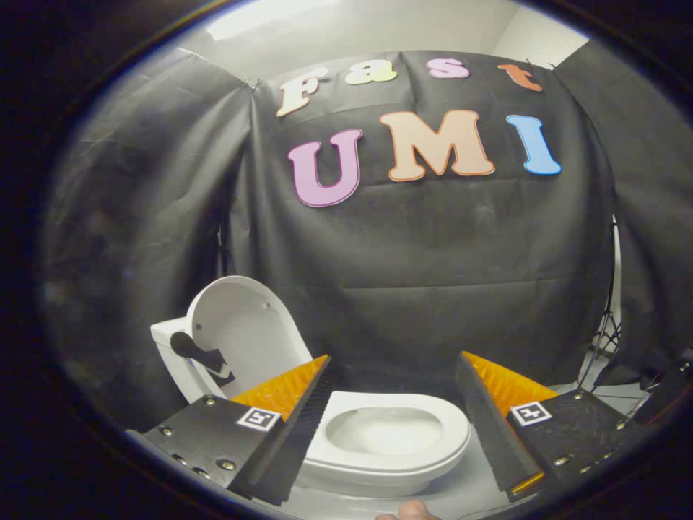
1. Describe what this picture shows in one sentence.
A gripper with two dark and orange jaws faces a white toilet with its lid up, in front of a black cloth backdrop with colourful letters on it.
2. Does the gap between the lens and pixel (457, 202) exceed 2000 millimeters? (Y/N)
N
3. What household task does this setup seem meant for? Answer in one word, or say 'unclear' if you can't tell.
Unclear
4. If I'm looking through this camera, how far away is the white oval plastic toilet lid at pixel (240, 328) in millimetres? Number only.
506
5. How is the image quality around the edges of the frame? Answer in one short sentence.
The edges are dark and distorted, as if shot through a fisheye lens.
